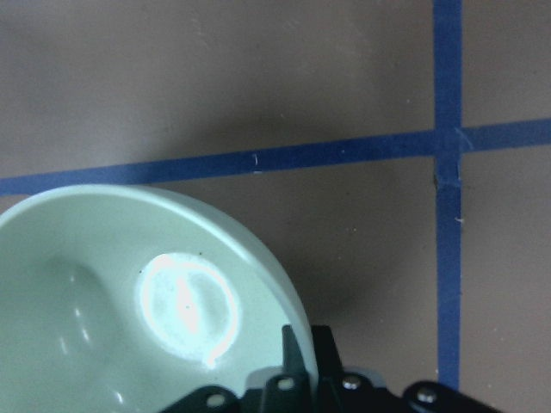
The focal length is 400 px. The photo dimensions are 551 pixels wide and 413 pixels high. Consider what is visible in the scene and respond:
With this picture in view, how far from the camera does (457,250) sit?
17.8cm

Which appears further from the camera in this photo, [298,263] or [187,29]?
[298,263]

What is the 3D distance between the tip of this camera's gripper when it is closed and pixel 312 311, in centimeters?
3.9

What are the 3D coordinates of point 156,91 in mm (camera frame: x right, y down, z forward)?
(-53, -51, 176)

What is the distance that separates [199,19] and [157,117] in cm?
4.6

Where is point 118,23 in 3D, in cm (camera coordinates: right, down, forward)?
(-6.7, -7.8, 16.9)

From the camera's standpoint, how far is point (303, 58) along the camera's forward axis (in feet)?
0.53

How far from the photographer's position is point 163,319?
0.667 ft

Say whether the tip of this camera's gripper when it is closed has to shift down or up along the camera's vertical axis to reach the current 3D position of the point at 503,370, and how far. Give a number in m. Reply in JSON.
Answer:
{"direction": "down", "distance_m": 0.022}

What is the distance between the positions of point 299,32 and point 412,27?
0.04 meters

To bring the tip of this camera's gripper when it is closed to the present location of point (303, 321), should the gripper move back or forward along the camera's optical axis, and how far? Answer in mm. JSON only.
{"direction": "back", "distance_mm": 22}

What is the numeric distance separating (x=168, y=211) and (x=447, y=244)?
0.12 m

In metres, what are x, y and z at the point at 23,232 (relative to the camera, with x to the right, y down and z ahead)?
(-0.104, 0.011, 0.163)

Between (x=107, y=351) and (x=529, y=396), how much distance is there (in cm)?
21.0

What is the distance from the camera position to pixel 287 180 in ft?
0.59

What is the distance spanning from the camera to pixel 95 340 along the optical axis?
0.643 ft

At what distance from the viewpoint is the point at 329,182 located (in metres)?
0.18

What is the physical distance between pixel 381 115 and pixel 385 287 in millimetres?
80

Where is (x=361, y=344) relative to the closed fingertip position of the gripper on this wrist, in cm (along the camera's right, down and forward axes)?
(3.0, 1.2, 4.1)

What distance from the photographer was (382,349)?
0.20m

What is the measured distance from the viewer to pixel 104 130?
7.34 inches

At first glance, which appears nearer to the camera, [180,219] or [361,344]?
[180,219]

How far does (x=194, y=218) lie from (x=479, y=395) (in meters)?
0.17

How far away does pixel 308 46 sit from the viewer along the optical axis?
16.0 centimetres
